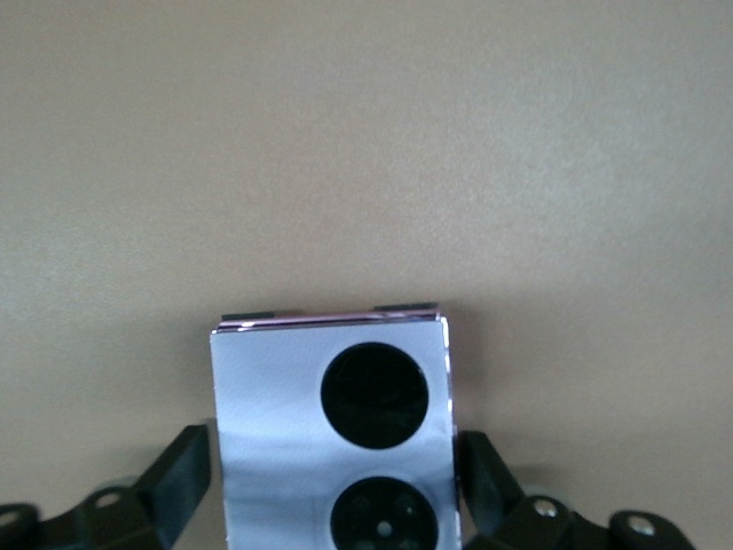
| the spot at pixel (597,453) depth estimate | 0.14 m |
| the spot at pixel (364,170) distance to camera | 0.15 m |
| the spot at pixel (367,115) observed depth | 0.15 m |
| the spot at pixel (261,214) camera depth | 0.15 m |
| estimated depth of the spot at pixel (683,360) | 0.14 m |
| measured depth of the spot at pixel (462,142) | 0.14 m |
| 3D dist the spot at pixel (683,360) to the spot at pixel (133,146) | 0.20 m |
